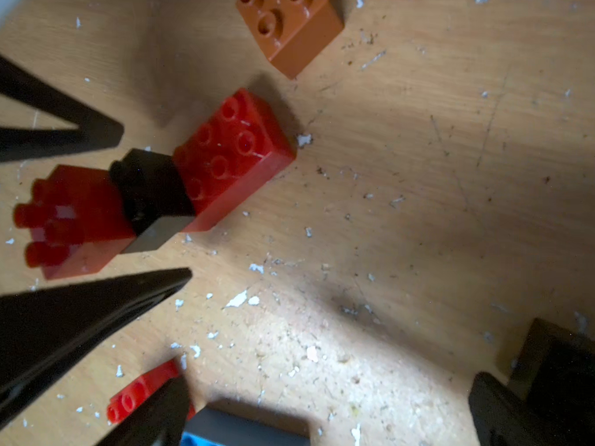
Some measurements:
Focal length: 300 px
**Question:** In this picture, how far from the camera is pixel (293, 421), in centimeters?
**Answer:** ~14.0 centimeters

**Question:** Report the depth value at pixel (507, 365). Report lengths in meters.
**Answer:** ~0.100 meters

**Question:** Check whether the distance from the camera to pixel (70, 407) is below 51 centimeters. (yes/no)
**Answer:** yes

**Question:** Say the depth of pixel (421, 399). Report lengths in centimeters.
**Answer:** ~11.4 centimeters

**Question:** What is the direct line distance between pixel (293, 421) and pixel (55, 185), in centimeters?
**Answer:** ~13.6 centimeters

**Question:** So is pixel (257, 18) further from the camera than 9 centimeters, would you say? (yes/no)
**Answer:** yes

